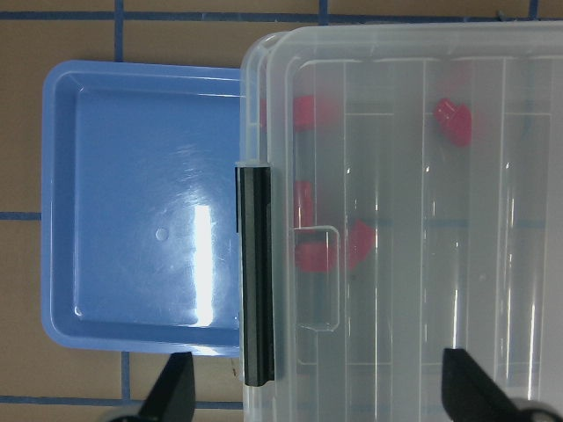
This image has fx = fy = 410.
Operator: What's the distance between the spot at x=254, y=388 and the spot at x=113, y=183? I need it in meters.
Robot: 0.295
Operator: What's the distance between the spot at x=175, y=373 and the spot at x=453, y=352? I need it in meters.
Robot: 0.092
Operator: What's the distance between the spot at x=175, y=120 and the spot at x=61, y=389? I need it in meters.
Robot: 0.362
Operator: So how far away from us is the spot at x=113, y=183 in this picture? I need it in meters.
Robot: 0.481
